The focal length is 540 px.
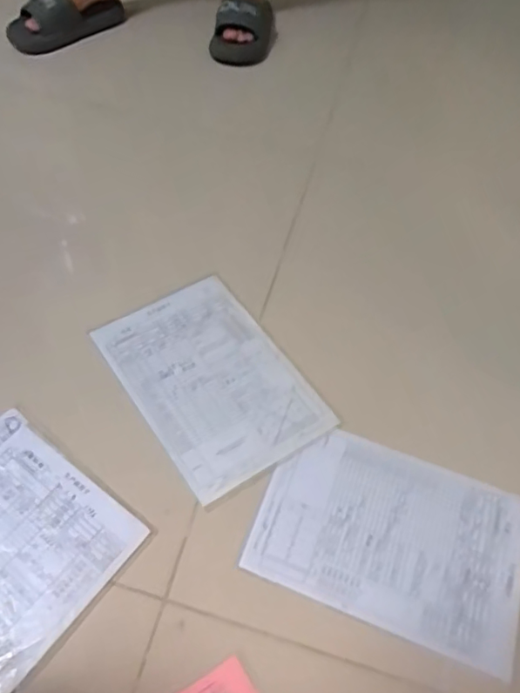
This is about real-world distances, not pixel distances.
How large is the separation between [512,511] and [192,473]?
0.378m

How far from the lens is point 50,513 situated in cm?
58.7

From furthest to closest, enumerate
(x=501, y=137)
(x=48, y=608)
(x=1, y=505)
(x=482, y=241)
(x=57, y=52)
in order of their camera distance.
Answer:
(x=501, y=137), (x=482, y=241), (x=57, y=52), (x=1, y=505), (x=48, y=608)

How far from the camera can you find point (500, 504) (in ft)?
2.152

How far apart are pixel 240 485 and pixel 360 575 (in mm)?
164

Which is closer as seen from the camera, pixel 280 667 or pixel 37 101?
pixel 280 667

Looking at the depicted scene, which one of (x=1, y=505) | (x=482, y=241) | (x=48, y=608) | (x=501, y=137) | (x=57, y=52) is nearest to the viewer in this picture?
(x=48, y=608)

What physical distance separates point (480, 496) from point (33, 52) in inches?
43.85

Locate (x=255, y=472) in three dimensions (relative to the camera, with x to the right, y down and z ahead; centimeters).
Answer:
(-0.6, 15.2, 64.5)

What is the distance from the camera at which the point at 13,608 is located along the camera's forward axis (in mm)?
525

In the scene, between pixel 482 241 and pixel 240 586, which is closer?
pixel 240 586

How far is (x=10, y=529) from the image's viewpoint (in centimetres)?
57.1

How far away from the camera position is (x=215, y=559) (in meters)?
0.581

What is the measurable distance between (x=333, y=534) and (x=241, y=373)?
236 mm

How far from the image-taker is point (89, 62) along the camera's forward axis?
1.206 m

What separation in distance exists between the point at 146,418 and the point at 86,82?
3.130 ft

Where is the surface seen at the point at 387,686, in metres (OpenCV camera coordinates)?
(0.125, 0.338, 0.528)

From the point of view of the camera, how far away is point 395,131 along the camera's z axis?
1.306m

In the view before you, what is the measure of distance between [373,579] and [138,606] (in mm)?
255

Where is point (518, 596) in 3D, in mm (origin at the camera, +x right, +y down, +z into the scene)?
(279, 273, 598)

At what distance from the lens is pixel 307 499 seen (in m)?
0.633

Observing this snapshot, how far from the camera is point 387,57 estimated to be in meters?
1.304

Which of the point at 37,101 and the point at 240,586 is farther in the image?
the point at 37,101
